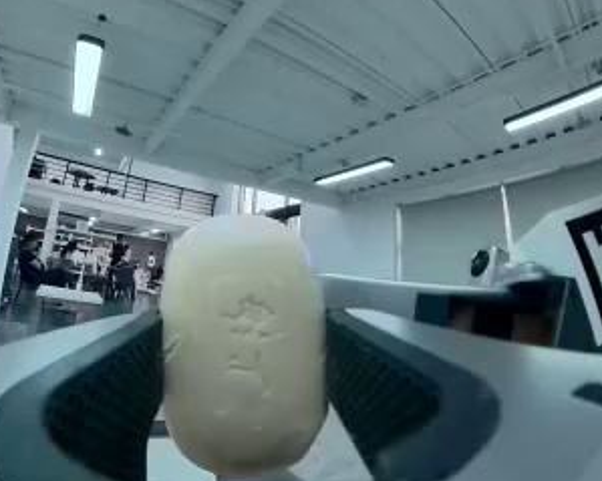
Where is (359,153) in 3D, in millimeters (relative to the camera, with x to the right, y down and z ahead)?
(793, -1109, 3936)

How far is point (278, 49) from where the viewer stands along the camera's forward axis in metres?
1.931

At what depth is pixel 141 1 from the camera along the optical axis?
53.45 inches

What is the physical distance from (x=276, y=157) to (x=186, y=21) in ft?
8.604

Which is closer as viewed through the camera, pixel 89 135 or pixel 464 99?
pixel 464 99

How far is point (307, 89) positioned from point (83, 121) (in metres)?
2.844

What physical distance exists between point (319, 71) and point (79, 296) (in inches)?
132.32

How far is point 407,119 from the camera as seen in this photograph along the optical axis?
9.393 feet

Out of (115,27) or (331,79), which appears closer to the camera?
(115,27)

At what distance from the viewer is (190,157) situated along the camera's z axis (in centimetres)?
399.2

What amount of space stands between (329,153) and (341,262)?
2.753 meters

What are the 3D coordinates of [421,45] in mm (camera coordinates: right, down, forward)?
(942, -1347, 1903)

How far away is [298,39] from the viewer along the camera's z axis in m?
1.835

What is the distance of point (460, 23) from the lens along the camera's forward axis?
166.6 cm

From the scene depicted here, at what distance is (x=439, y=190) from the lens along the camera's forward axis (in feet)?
15.256

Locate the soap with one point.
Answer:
(240,339)

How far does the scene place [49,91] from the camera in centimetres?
223.6
